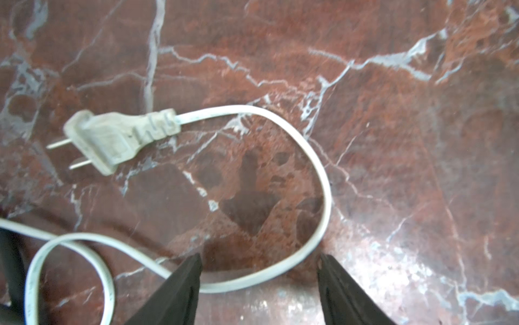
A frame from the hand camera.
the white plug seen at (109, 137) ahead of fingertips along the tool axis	2.4 centimeters
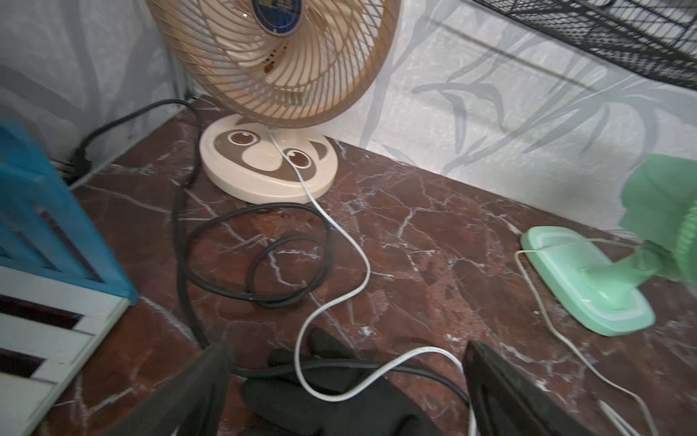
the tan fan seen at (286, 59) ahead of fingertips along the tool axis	23.5 centimeters
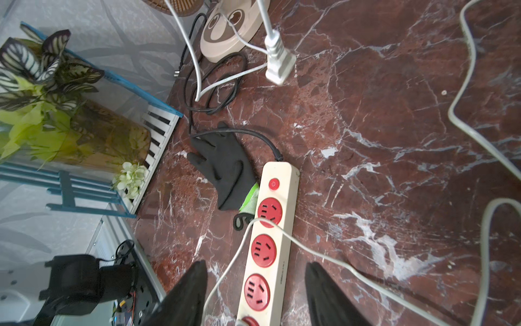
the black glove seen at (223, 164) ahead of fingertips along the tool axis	24.3 centimeters
